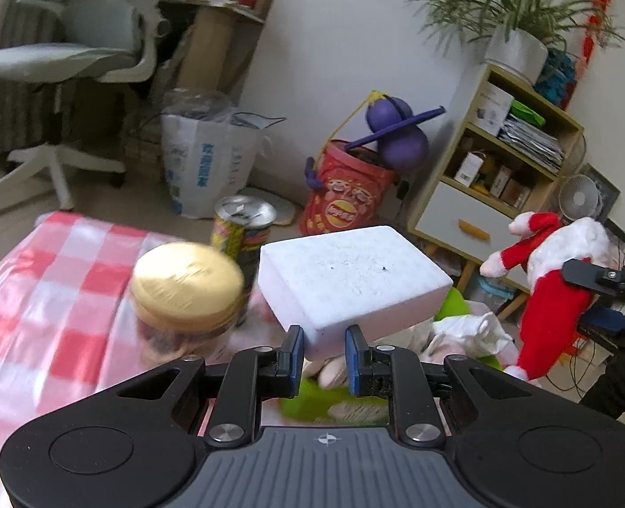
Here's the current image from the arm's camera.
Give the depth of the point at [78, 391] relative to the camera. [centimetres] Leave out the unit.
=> 21.2
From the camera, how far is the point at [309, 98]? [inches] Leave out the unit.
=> 46.5
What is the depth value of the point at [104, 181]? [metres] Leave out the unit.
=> 1.052
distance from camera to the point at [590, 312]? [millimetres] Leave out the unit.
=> 174
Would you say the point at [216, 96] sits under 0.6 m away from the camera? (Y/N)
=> N
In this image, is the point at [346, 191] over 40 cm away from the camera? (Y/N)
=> Y
